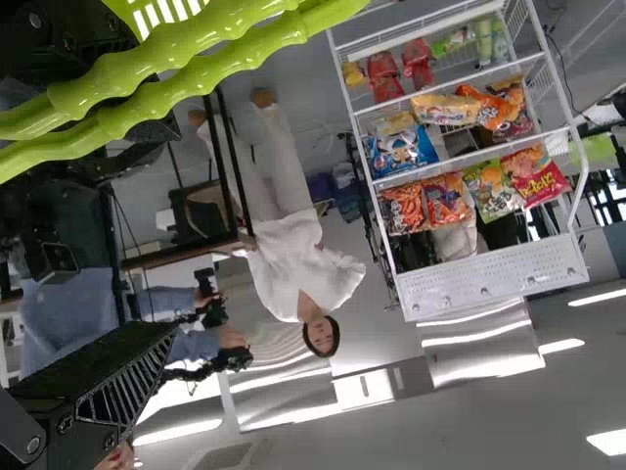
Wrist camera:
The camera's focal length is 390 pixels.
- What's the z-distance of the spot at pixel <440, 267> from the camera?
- That's 153 cm.
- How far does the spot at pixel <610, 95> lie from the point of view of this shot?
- Its depth is about 159 cm.
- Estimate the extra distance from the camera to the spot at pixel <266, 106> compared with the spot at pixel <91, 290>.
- My estimate is 124 cm.
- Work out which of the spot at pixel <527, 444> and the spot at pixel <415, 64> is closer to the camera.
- The spot at pixel <415, 64> is closer.
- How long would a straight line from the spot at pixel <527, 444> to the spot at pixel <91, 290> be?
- It comes to 313 cm.
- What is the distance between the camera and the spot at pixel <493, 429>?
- The spot at pixel <493, 429> sits about 313 cm away.
